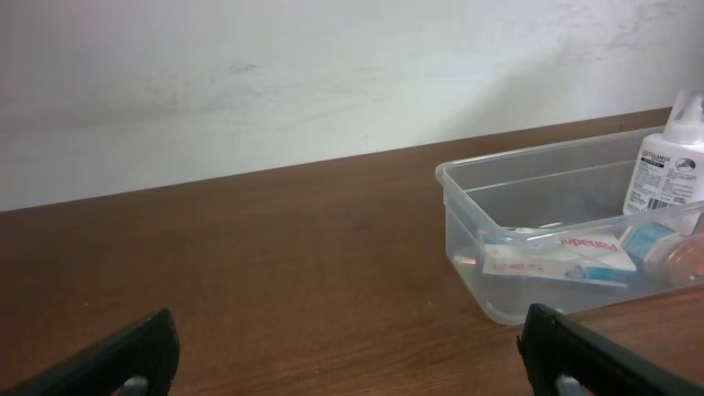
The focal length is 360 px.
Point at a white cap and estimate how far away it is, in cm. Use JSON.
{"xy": [685, 127], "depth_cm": 32.7}
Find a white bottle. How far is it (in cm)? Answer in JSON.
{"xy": [666, 186], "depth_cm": 34.9}
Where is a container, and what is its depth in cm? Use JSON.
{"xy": [551, 188], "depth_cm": 38.2}
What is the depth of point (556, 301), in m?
0.285
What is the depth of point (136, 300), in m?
0.368
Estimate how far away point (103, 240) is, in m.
0.476
